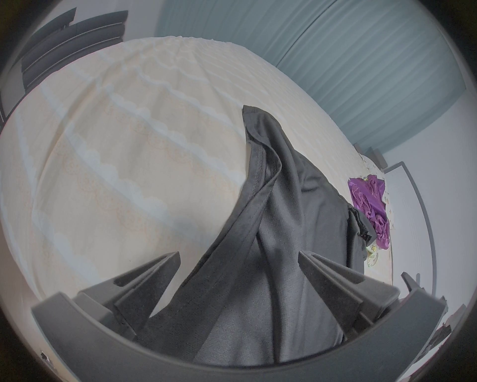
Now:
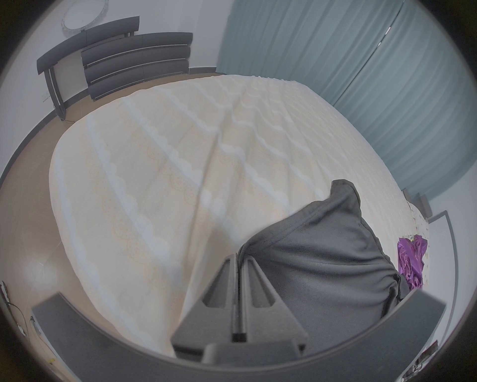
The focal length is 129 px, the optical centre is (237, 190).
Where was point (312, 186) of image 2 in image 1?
[197, 104]
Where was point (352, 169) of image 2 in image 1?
[275, 103]
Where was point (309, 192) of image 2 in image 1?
[189, 108]
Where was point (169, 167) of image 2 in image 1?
[53, 116]
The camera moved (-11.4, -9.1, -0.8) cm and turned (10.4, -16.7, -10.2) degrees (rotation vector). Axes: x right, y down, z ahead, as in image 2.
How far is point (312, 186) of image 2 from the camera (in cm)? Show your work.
Same point in image 1: (197, 104)
Lens distortion: too large to triangulate
Depth by eye ~ 19.9 cm
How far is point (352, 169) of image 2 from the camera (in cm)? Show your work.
Same point in image 1: (275, 103)
Lens distortion: too large to triangulate
Depth by eye ~ 30.2 cm
